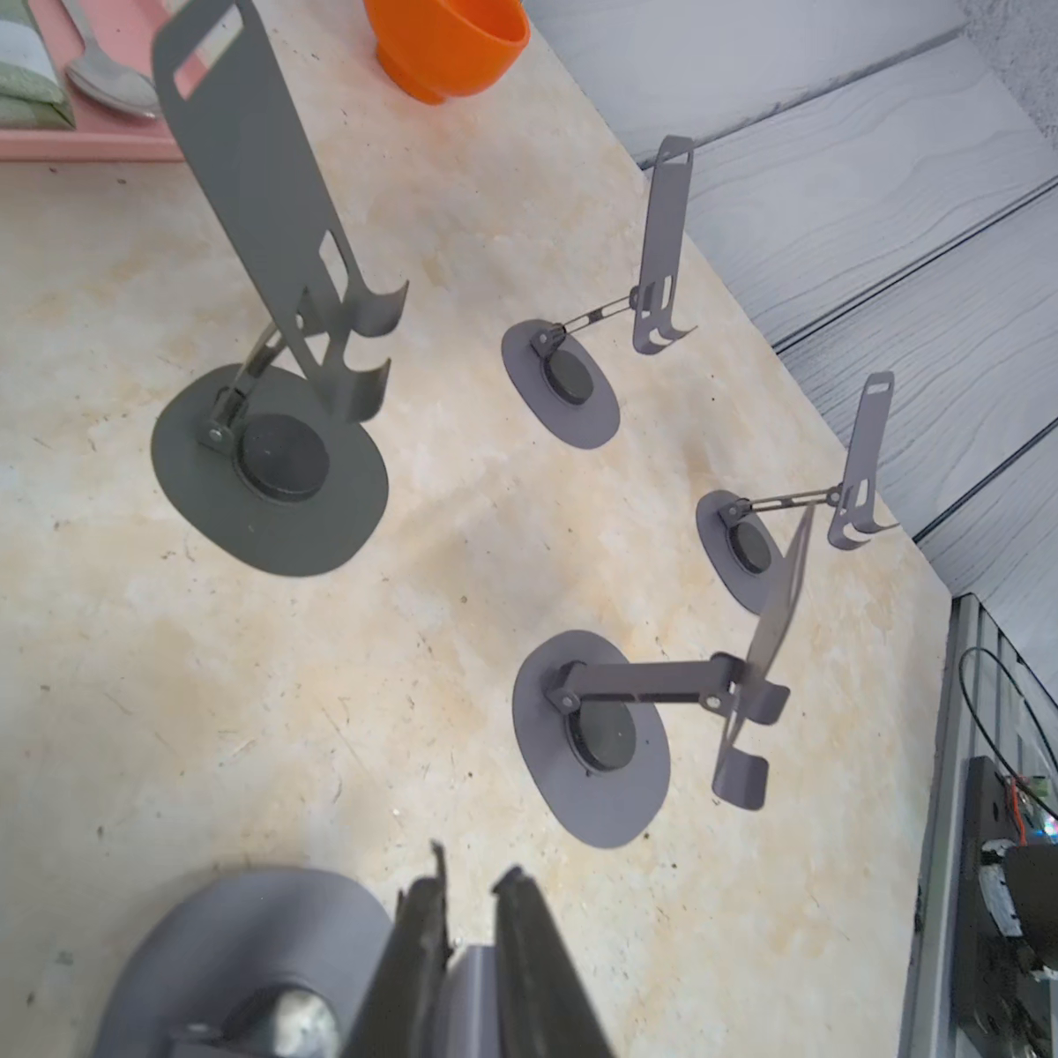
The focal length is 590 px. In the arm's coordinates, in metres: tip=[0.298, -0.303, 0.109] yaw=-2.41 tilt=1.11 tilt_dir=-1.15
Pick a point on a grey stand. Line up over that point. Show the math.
Grey stand: pixel (252, 450)
Going straight down, the gripper lands at: (279, 922)
Offset right in the picture ≈ -0.034 m
Offset up in the picture ≈ 0.137 m
Picture right, in the arm's axes = (cos(yaw), sin(yaw)) = (cos(-2.41), sin(-2.41)) = (-0.744, -0.668)
Picture up, in the arm's axes = (-sin(yaw), cos(yaw)) = (0.668, -0.744)
Move = offset right × picture right + offset up × picture up = -0.034 × (-0.744, -0.668) + 0.137 × (0.668, -0.744) = (0.117, -0.079) m
New position = tip + move = (0.298, -0.303) + (0.117, -0.079) = (0.415, -0.382) m
Length of the move = √(0.117² + (-0.079)²) = 0.141 m
Already lined up (within 0.02 m)? 0.141 ≥ 0.02, so no
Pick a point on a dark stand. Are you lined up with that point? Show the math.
Dark stand: pixel (563, 387)
Going straight down, the gripper lands at: (279, 922)
Offset right in the picture ≈ 0.121 m
Offset up in the picture ≈ 0.250 m
Picture right, in the arm's axes = (cos(yaw), sin(yaw)) = (cos(-2.41), sin(-2.41)) = (-0.744, -0.668)
Picture up, in the arm's axes = (-sin(yaw), cos(yaw)) = (0.668, -0.744)
Move = offset right × picture right + offset up × picture up = 0.121 × (-0.744, -0.668) + 0.250 × (0.668, -0.744) = (0.077, -0.267) m
New position = tip + move = (0.298, -0.303) + (0.077, -0.267) = (0.375, -0.570) m
Length of the move = √(0.077² + (-0.267)²) = 0.278 m
Lined up (within 0.02 m)? 0.278 ≥ 0.02, so no
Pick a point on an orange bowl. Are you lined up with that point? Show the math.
Orange bowl: pixel (451, 46)
Going straight down, the gripper lands at: (279, 922)
Offset right in the picture ≈ 0.016 m
Offset up in the picture ≈ 0.407 m
Picture right, in the arm's axes = (cos(yaw), sin(yaw)) = (cos(-2.41), sin(-2.41)) = (-0.744, -0.668)
Picture up, in the arm's axes = (-sin(yaw), cos(yaw)) = (0.668, -0.744)
Move = offset right × picture right + offset up × picture up = 0.016 × (-0.744, -0.668) + 0.407 × (0.668, -0.744) = (0.260, -0.313) m
New position = tip + move = (0.298, -0.303) + (0.260, -0.313) = (0.558, -0.616) m
Length of the move = √(0.260² + (-0.313)²) = 0.407 m
Lined up (within 0.02 m)? 0.407 ≥ 0.02, so no
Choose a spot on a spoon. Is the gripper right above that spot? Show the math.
Spoon: pixel (105, 78)
Going straight down, the gripper lands at: (279, 922)
Offset right in the picture ≈ -0.120 m
Offset up in the picture ≈ 0.266 m
Picture right, in the arm's axes = (cos(yaw), sin(yaw)) = (cos(-2.41), sin(-2.41)) = (-0.744, -0.668)
Picture up, in the arm's axes = (-sin(yaw), cos(yaw)) = (0.668, -0.744)
Move = offset right × picture right + offset up × picture up = -0.120 × (-0.744, -0.668) + 0.266 × (0.668, -0.744) = (0.267, -0.118) m
New position = tip + move = (0.298, -0.303) + (0.267, -0.118) = (0.565, -0.421) m
Length of the move = √(0.267² + (-0.118)²) = 0.292 m
Lined up (within 0.02 m)? 0.292 ≥ 0.02, so no
